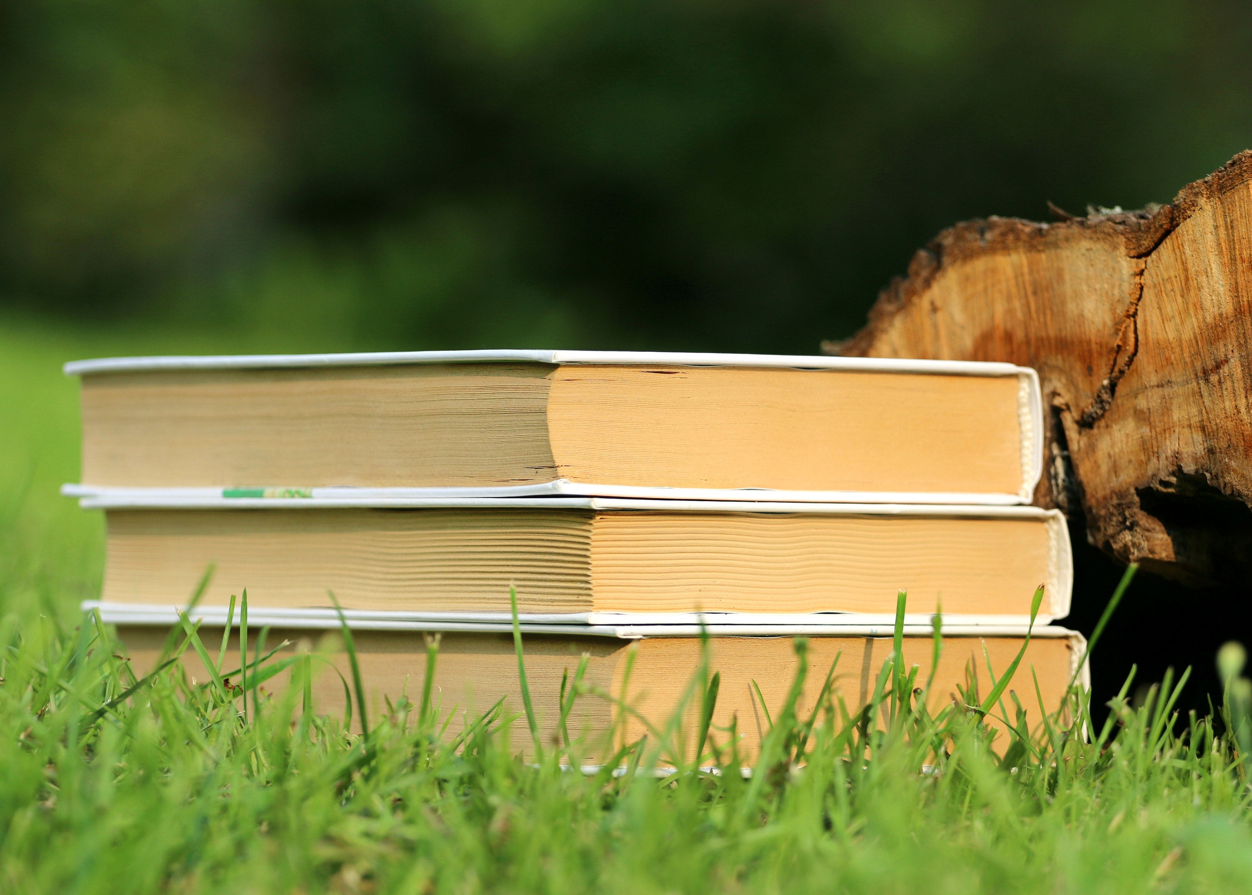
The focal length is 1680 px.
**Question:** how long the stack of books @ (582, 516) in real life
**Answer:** 229 mm, roughly.

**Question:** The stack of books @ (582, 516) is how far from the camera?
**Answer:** Its depth is about 368 mm.

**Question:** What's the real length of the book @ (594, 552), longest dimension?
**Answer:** 220 mm.

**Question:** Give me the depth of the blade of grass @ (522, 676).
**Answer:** Maybe 351 mm.

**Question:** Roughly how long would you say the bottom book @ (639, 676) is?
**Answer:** Best guess, 214 mm.

